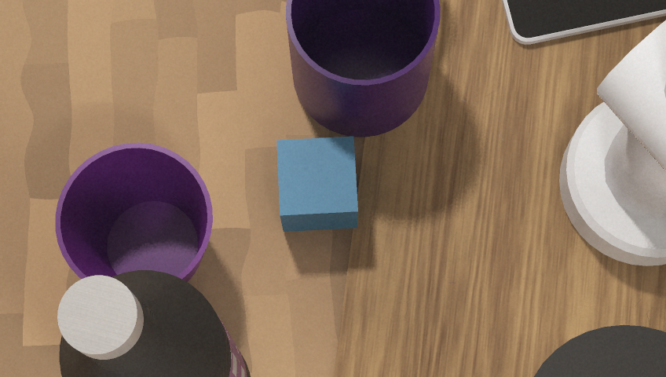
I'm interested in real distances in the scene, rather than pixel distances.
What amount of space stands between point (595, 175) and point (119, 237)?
28.7 cm

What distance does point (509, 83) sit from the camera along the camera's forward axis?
840 mm

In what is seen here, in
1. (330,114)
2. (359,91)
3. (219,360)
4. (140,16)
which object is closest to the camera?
(219,360)

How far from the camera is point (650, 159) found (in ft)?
2.284

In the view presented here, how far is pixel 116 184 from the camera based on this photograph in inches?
31.02

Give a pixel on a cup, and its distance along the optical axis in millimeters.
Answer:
(134, 214), 820 millimeters

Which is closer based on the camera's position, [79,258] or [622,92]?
[622,92]

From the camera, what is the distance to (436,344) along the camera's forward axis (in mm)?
801

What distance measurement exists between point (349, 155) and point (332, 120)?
3.7 centimetres

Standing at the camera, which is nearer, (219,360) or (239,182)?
(219,360)

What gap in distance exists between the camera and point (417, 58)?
0.736 metres

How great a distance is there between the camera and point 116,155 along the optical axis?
0.759 m

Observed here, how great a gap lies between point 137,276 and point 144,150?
6.06 inches

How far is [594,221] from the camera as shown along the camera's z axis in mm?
784

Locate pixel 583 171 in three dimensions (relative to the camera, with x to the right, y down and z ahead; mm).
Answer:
(147, -10, 790)

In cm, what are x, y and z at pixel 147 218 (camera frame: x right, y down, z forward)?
(-11.3, 1.8, 82.0)

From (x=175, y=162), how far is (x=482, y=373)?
219 millimetres

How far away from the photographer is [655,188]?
2.378ft
